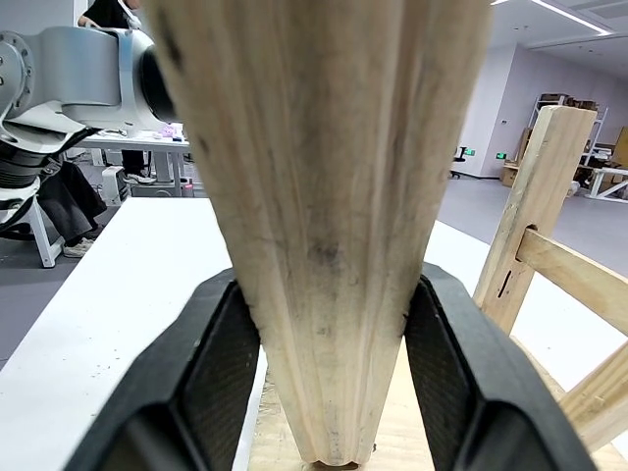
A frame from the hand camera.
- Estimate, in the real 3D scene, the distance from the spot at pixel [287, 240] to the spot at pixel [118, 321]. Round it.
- 13 in or so.
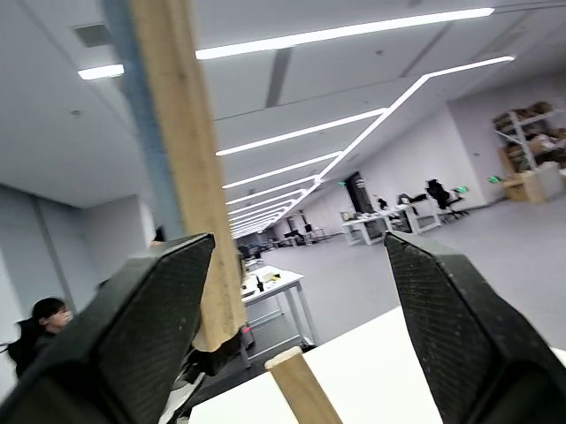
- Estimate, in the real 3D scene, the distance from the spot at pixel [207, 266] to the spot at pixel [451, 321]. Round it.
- 3 in or so.
